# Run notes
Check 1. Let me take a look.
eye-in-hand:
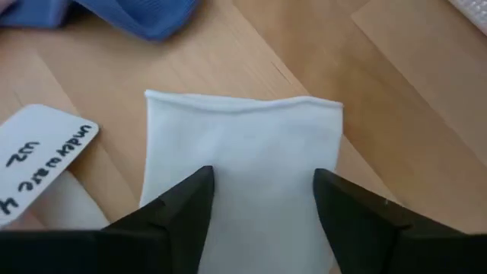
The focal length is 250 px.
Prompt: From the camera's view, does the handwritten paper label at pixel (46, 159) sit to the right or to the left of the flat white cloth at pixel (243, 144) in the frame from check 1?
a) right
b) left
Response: b

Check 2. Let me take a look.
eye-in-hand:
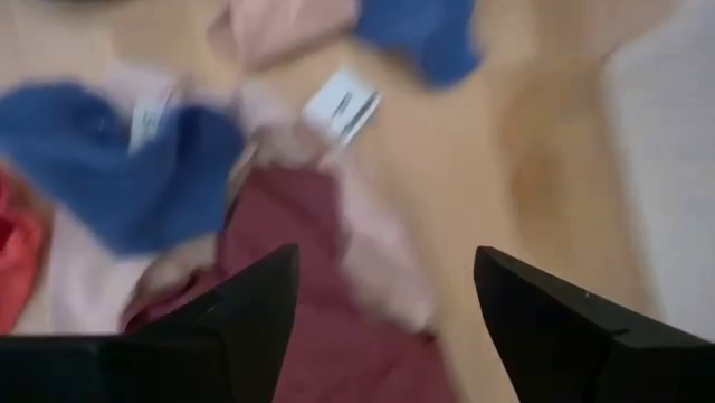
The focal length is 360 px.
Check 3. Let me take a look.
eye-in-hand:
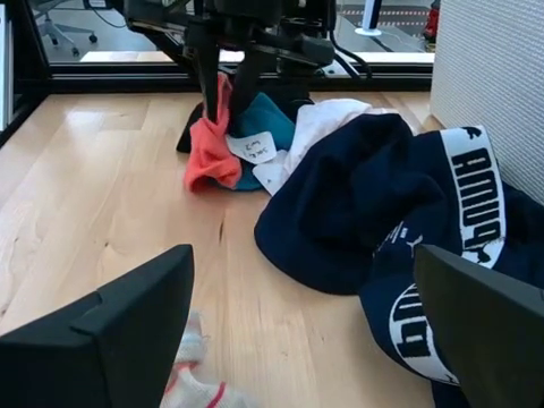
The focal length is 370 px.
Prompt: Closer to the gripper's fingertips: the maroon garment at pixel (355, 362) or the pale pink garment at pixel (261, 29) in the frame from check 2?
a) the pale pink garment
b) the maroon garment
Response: b

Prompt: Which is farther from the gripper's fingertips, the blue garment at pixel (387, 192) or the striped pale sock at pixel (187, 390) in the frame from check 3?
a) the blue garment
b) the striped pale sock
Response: a

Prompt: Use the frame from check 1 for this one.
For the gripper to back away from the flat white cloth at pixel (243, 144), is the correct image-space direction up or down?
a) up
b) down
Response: b

